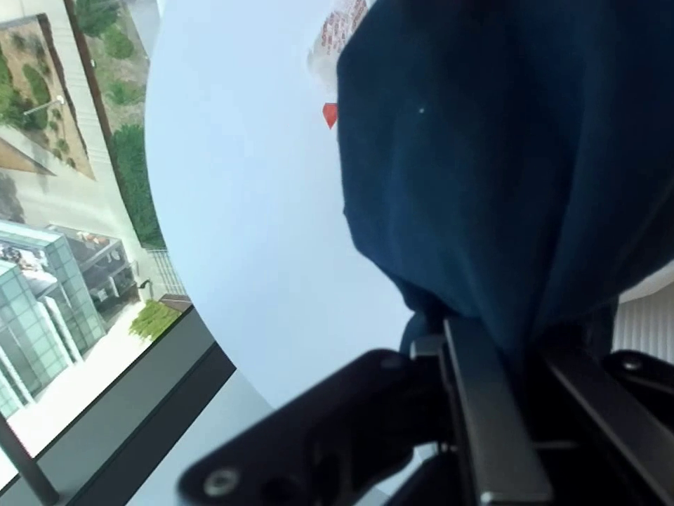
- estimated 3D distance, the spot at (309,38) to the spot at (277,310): 39.9 centimeters
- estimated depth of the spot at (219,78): 56.6 centimeters
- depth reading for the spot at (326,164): 56.2 centimeters
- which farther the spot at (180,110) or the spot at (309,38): the spot at (180,110)
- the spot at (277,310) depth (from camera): 76.0 centimeters
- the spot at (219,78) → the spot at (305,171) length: 13.3 centimeters
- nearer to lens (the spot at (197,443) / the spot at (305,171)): the spot at (305,171)
